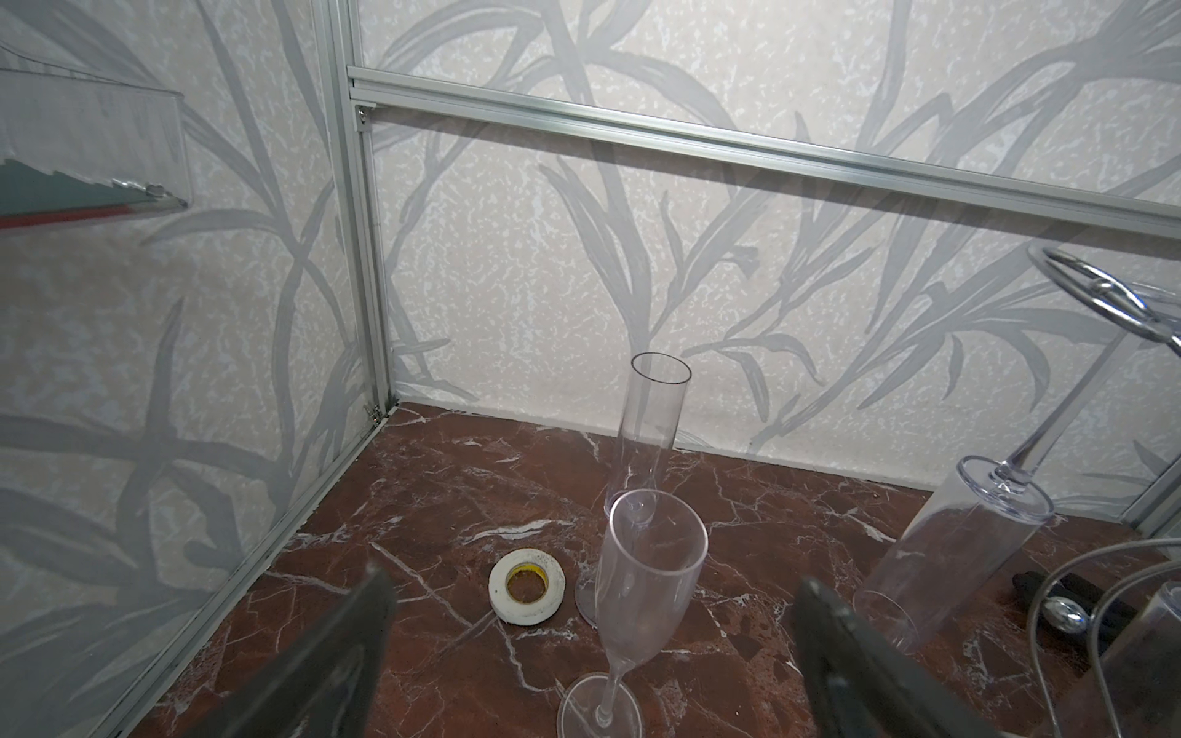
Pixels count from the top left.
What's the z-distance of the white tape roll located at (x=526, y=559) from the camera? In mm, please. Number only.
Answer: 426
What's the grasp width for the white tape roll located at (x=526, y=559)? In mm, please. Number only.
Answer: 73
